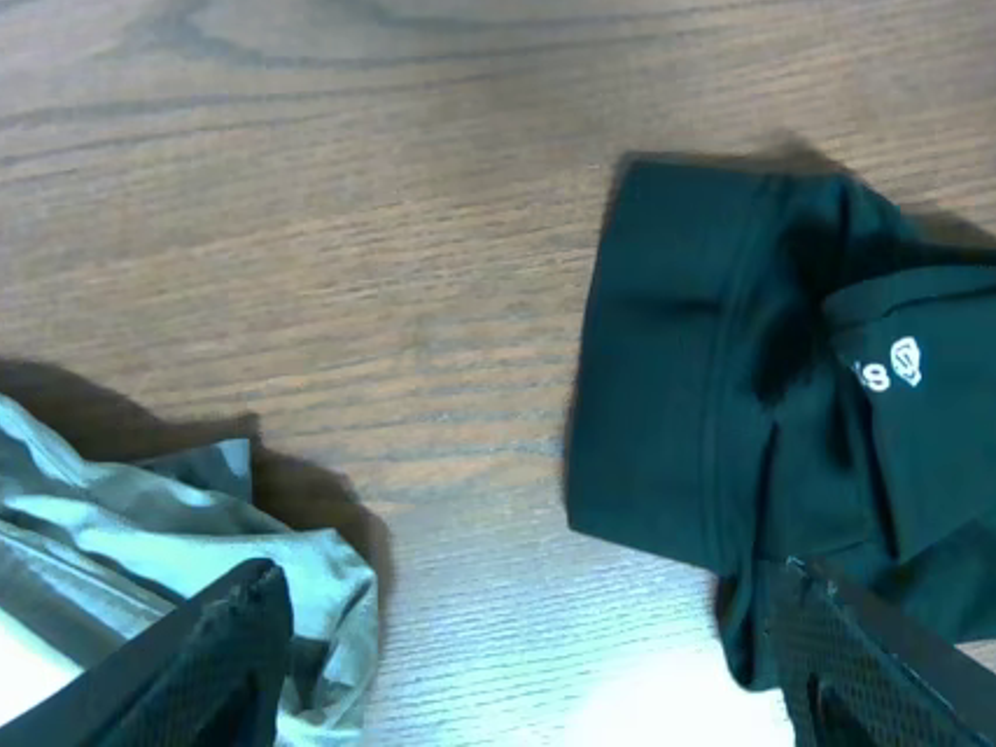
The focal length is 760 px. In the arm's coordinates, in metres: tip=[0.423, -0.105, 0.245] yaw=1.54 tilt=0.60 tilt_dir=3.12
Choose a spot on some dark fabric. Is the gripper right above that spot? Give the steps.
Dark fabric: pixel (964, 421)
Where the gripper would land: (528, 479)
Offset right in the image ≈ 0.163 m
Offset up in the image ≈ 0.028 m
Image right, in the arm's axes = (cos(yaw), sin(yaw)) = (cos(1.54), sin(1.54)) = (0.031, 1.000)
Image up, in the arm's axes = (-sin(yaw), cos(yaw)) = (-1.000, 0.031)
Move = offset right × image right + offset up × image up = 0.163 × (0.031, 1.000) + 0.028 × (-1.000, 0.031) = (-0.023, 0.164) m
New position = tip + move = (0.423, -0.105) + (-0.023, 0.164) = (0.400, 0.059) m
Length of the move = √((-0.023)² + 0.164²) = 0.166 m
Lined up (within 0.02 m)? 0.166 ≥ 0.02, so no
